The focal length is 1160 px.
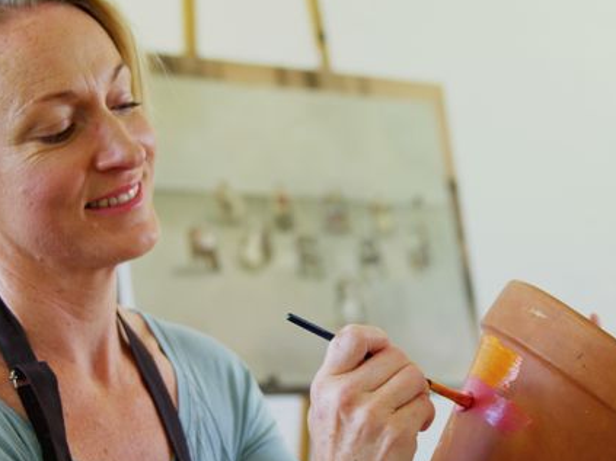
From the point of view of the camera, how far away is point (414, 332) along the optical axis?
274 centimetres

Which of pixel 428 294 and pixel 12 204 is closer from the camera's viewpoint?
pixel 12 204

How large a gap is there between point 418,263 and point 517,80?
0.73 meters

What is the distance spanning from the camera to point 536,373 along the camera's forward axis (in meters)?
1.08

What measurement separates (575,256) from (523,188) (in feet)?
0.87

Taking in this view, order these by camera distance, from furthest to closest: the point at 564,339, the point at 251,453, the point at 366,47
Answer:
the point at 366,47 > the point at 251,453 > the point at 564,339

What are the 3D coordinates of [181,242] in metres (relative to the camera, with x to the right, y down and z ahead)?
(-0.26, 0.02, 2.37)

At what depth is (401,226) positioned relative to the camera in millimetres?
2791

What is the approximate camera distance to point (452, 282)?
2.84m

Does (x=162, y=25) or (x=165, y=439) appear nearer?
(x=165, y=439)

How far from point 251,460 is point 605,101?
7.37 feet

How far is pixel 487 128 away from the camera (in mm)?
3126

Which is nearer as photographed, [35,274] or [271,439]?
[35,274]

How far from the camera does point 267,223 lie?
2.55 meters

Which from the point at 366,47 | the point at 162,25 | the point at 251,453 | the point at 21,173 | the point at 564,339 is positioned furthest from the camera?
the point at 366,47

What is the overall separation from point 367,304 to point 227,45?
68cm

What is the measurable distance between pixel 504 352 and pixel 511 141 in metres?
2.14

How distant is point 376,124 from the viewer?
2.77 metres

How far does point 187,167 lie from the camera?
2419 mm

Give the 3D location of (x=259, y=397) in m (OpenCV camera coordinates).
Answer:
(-0.07, 0.23, 1.57)

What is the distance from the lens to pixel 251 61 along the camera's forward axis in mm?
2561

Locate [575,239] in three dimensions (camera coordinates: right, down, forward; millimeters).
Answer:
(769, 25, 3310)

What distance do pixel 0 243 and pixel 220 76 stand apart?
1231 millimetres
